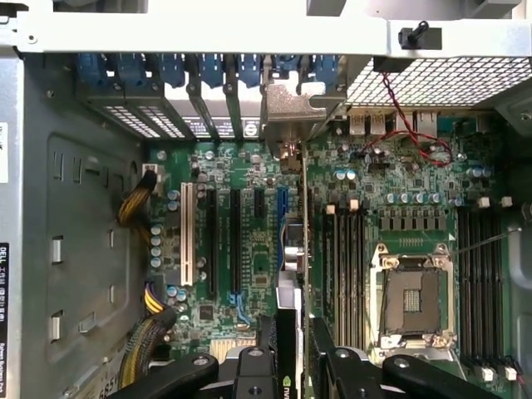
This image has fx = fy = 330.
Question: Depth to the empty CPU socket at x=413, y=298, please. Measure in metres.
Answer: Approx. 0.291 metres.

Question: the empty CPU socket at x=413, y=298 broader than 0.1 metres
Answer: No.

